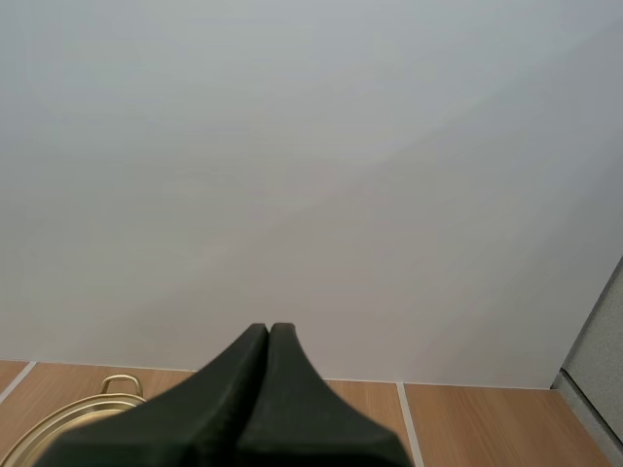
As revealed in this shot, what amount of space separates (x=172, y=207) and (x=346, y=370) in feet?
1.227

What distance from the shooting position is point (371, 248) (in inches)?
20.06

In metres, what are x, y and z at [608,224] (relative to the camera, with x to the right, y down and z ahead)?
(0.385, -0.017, 0.487)

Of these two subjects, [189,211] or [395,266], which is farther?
[395,266]

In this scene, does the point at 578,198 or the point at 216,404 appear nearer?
the point at 216,404

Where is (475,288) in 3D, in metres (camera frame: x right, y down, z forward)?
(0.231, 0.073, 0.538)

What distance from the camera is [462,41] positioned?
15.31 inches

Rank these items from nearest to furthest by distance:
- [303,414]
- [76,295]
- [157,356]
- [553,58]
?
1. [303,414]
2. [553,58]
3. [76,295]
4. [157,356]

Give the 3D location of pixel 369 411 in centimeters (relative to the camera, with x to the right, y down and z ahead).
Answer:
(8.5, 26.8, 57.8)

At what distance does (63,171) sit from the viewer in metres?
0.467

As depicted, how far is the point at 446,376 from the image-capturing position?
24.54 inches

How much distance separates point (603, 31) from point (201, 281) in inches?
21.91

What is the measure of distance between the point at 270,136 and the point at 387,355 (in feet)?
1.270

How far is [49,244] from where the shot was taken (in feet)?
1.703

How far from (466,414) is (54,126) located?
0.691m

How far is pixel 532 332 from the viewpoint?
1.888 ft

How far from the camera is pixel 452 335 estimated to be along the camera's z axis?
22.85 inches

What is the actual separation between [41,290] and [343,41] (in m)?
0.548

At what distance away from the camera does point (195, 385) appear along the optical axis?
7.2 centimetres

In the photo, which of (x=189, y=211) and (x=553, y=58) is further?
(x=189, y=211)

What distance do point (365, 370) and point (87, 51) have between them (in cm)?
57.6

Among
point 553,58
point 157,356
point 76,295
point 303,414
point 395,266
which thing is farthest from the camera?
point 157,356

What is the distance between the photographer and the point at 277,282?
539 millimetres
